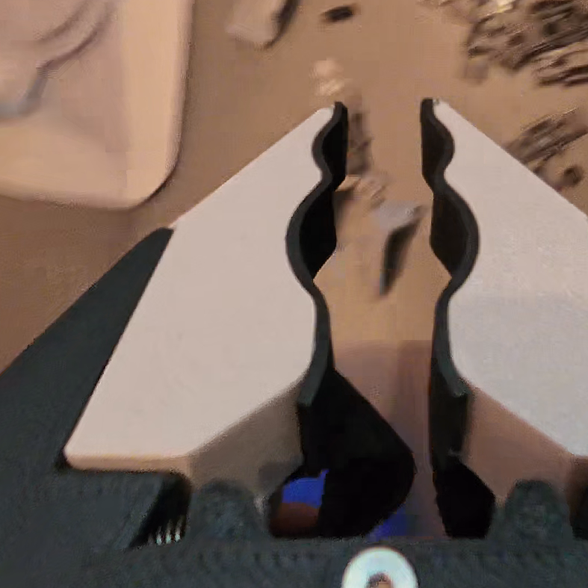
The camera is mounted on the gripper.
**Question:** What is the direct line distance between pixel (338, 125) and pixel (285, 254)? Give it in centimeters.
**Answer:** 4.3

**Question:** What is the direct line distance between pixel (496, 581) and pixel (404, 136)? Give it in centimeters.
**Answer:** 23.6

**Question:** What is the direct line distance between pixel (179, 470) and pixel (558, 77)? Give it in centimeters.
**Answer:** 23.1

